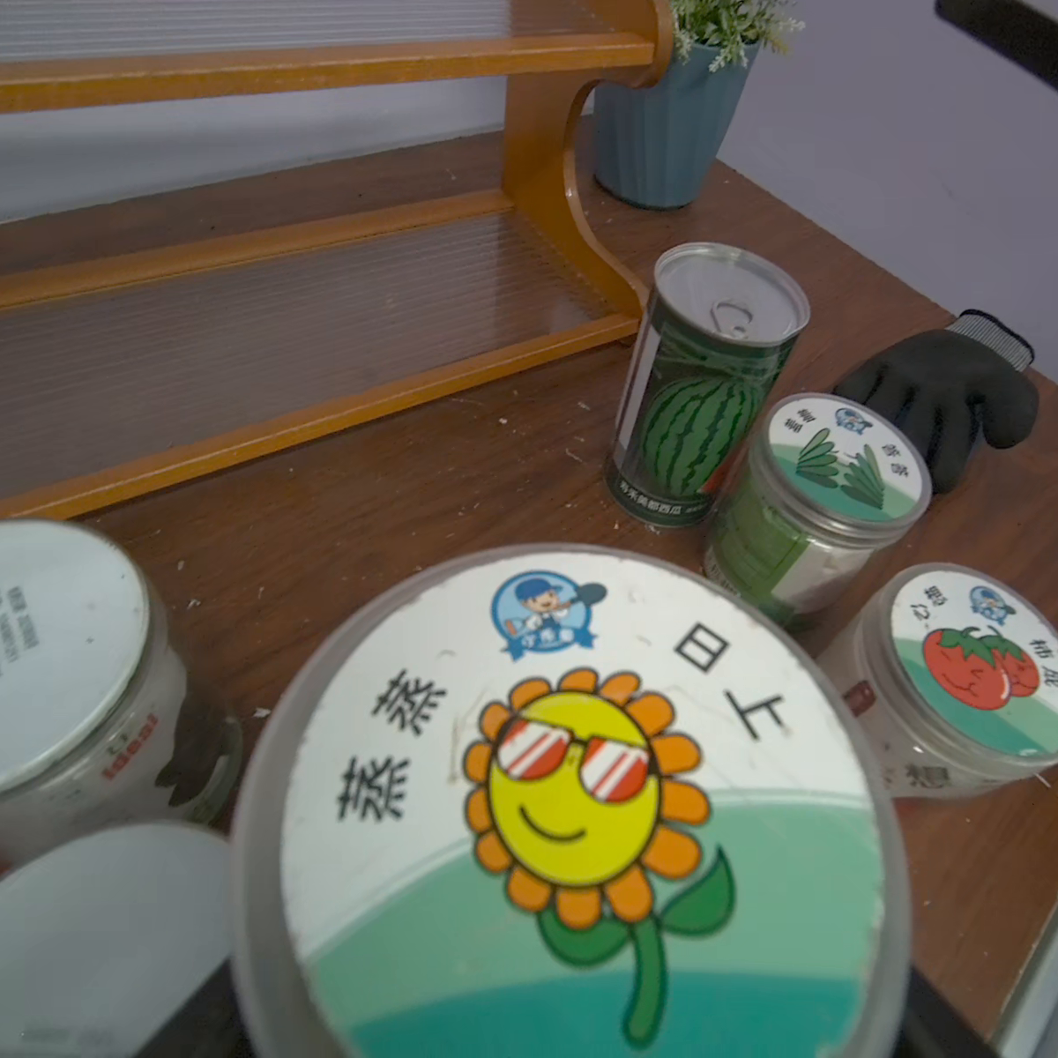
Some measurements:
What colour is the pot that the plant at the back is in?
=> The plant pot is a muted blue.
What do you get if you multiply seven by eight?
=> Seven times eight is fifty-six.
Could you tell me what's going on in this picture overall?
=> Several round jars with printed or plain lids and a tall tin stand on a brown wood-look tabletop. Behind them are a wooden shelf unit and a potted plant, and a dark glove lies off to the right.
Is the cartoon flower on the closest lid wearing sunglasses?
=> Yes, the smiling flower has sunglasses on.
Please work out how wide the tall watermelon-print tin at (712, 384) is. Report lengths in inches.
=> Approx. 2.7 inches
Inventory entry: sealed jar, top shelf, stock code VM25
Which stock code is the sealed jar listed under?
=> The sealed jar is listed under stock code VM25.
